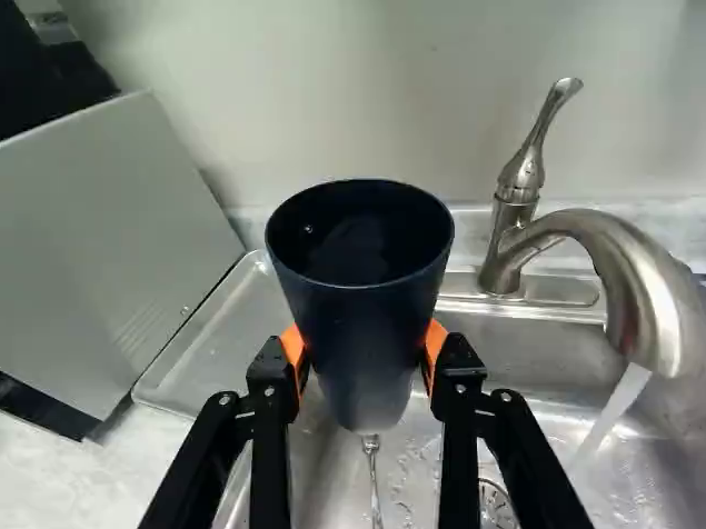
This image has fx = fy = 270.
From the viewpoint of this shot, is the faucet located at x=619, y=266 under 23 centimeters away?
yes
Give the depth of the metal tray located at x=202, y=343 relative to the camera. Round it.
The metal tray located at x=202, y=343 is at a depth of 46 centimeters.
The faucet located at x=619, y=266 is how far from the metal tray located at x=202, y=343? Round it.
The metal tray located at x=202, y=343 and the faucet located at x=619, y=266 sit about 54 centimeters from each other.
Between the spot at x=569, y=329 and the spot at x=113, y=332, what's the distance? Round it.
The real-world distance between the spot at x=569, y=329 and the spot at x=113, y=332 is approximately 62 centimeters.
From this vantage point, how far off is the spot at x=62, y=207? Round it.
The distance between the lens and the spot at x=62, y=207 is 30 centimeters.
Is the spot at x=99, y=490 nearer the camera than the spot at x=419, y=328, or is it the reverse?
Comparing the spot at x=99, y=490 with the spot at x=419, y=328, the nearer to the camera is the spot at x=419, y=328.
